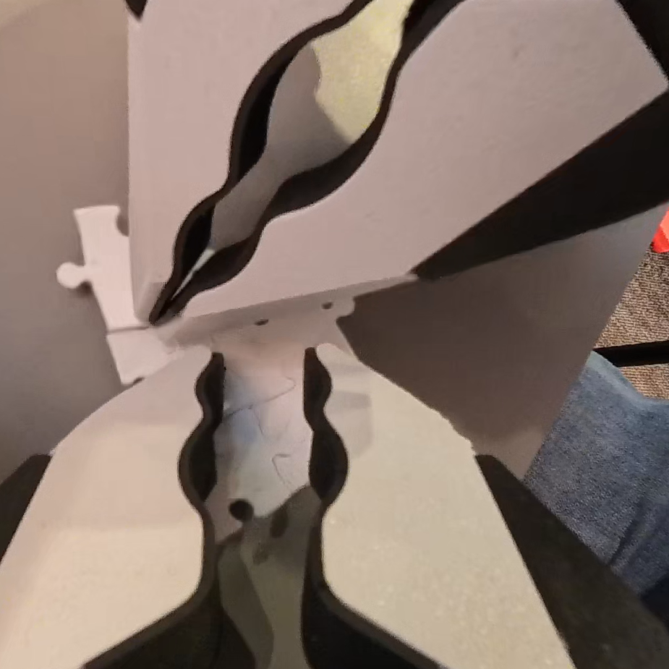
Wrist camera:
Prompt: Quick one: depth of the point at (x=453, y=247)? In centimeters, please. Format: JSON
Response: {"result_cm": 10}

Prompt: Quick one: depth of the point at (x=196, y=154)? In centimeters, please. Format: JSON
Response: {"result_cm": 10}

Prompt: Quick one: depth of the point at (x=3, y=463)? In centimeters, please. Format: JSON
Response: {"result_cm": 12}

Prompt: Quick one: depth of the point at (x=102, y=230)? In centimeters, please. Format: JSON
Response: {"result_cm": 14}

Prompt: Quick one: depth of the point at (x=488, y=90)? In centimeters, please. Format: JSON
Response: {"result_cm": 8}

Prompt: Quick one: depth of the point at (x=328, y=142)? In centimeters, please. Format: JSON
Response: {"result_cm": 17}

